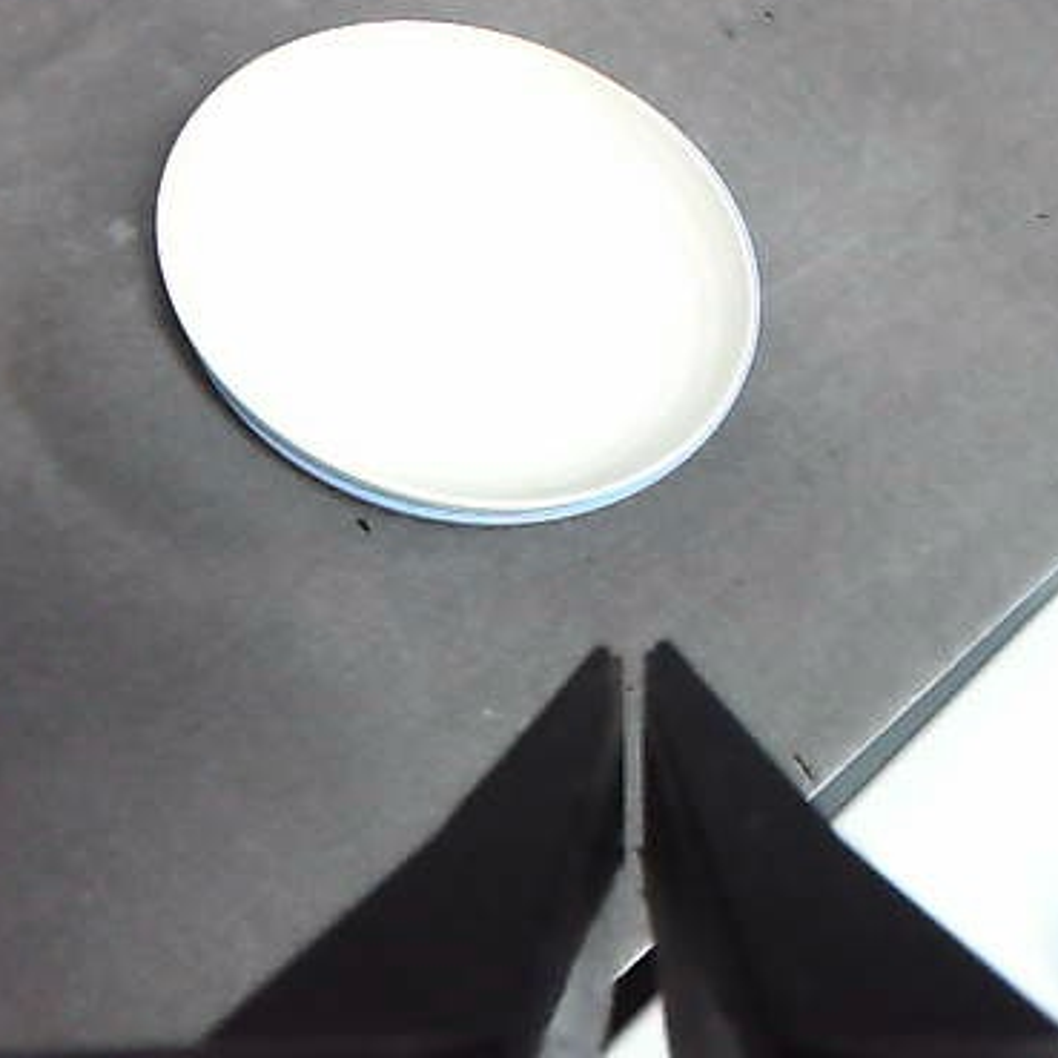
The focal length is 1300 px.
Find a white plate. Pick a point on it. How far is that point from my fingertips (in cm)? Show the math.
Where the fingertips would meet: pixel (645, 683), depth ≈ 12.3 cm
White plate: pixel (457, 265), depth ≈ 46.5 cm
Forward = object depth - fingertip depth = 46.5 - 12.3 = 34.2 cm
Right of the fingertips ≈ -6.5 cm
Down from the fingertips ≈ -6.8 cm
Total distance = √(forward² + right² + down²) = √(34.2² + (-6.5)² + (-6.8)²) = 35.5 cm
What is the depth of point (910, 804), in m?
0.413
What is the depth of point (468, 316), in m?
0.456
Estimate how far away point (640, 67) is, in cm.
54.3
